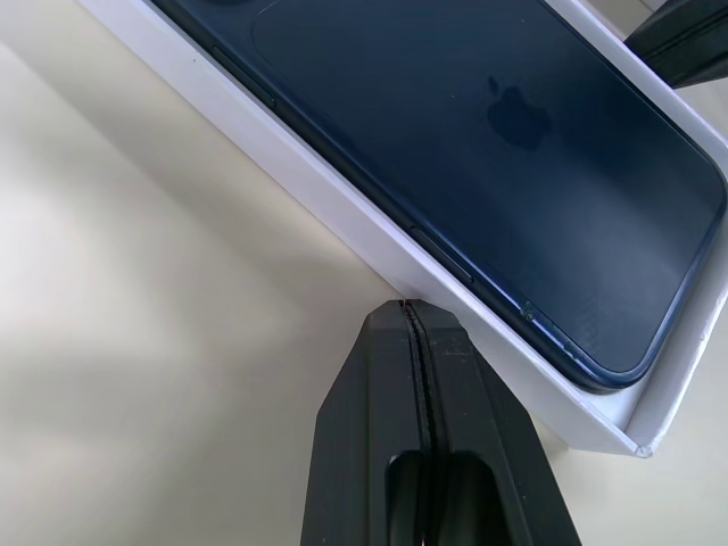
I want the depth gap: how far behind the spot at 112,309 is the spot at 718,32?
The gap is 2.2in.

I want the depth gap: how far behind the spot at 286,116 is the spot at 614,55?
The gap is 1.9in.

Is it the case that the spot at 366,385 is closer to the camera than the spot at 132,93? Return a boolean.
True

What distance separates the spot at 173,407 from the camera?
3.4in from the camera.

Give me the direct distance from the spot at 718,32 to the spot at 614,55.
Estimated: 1.7in.

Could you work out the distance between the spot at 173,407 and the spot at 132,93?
Around 2.9in.

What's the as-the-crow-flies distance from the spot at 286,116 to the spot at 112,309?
Estimated: 2.1in.

